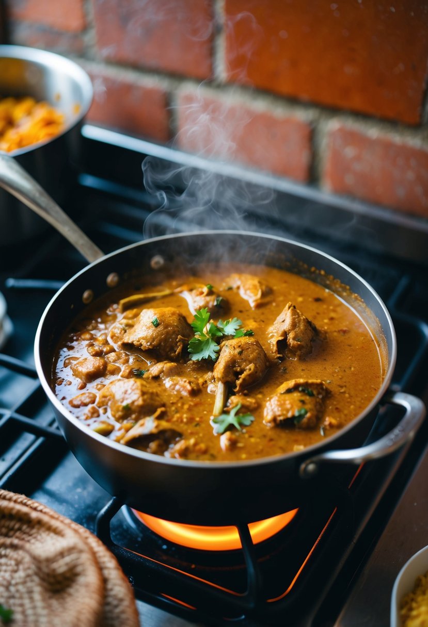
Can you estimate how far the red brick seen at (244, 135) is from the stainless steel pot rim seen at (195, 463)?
501 millimetres
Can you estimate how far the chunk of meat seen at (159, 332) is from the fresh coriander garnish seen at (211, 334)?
46 millimetres
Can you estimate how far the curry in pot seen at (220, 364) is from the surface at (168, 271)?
178 millimetres
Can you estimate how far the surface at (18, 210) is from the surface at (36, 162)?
54 millimetres
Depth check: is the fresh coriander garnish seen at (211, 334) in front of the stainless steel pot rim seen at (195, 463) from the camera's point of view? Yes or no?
no
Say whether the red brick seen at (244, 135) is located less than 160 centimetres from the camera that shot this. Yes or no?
yes
